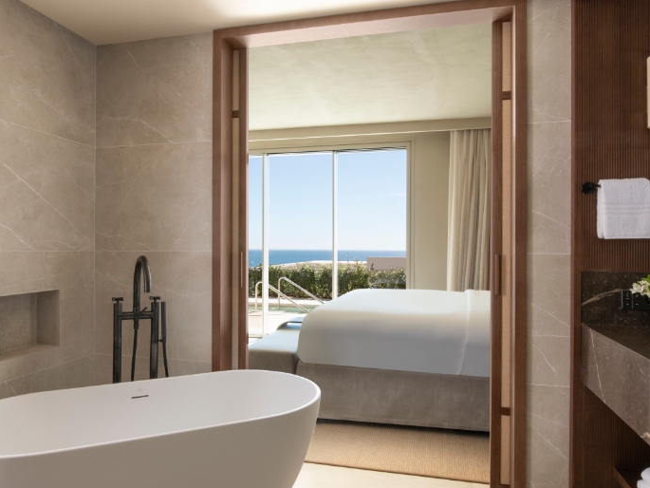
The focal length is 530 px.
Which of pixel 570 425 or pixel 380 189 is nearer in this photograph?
pixel 570 425

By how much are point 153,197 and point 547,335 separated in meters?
2.10

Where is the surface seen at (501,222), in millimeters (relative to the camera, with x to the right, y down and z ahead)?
(846, -103, 2568)

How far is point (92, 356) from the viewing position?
2911mm

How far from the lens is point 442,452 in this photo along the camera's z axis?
307 centimetres

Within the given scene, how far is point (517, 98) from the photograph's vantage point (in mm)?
2413

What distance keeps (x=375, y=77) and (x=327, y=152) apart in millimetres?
2340

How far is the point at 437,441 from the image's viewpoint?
3231mm

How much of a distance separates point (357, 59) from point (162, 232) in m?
2.01

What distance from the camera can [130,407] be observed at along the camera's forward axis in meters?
2.32

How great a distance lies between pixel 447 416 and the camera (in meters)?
3.33

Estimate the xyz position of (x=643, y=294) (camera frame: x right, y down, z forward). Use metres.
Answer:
(1.30, 0.21, 2.20)

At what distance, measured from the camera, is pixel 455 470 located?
2.83 meters

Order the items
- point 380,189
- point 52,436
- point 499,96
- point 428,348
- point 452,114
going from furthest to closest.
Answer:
point 380,189
point 452,114
point 428,348
point 499,96
point 52,436

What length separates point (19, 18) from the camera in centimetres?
244

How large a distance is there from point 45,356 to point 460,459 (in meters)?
2.28

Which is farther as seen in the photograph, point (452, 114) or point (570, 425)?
point (452, 114)

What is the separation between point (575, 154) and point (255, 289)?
590cm

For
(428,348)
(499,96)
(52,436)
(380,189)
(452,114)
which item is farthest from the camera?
(380,189)

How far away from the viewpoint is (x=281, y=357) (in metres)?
3.56

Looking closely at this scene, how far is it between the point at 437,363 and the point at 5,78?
276 cm

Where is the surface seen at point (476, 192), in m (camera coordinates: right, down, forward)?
(1.80, -0.62, 6.34)
